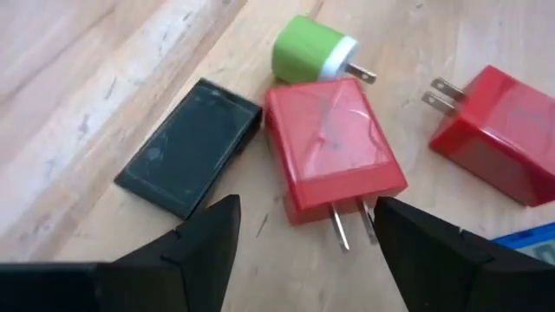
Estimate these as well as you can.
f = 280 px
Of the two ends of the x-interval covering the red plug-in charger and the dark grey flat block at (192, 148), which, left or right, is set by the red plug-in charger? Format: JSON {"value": "right"}
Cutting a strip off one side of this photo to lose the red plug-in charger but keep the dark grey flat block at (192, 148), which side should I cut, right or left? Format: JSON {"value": "right"}
